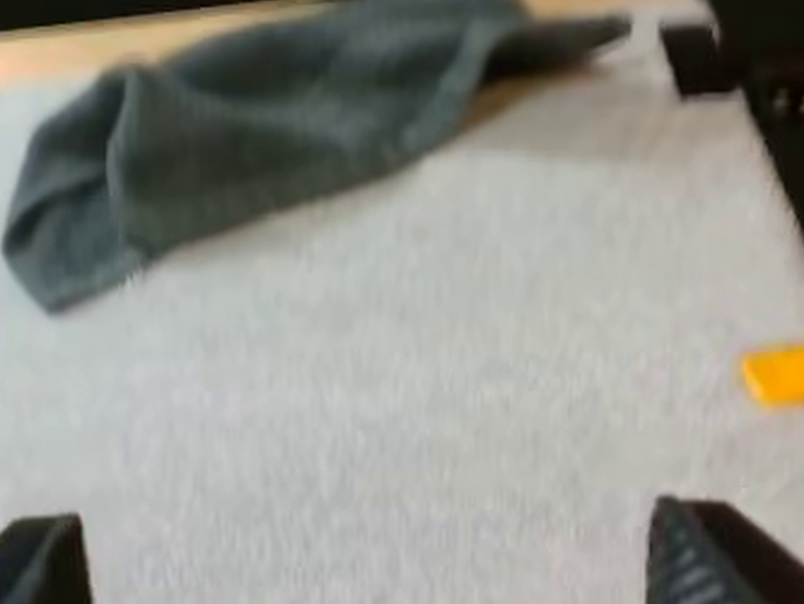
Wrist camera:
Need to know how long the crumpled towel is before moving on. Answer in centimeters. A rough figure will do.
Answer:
26 centimetres
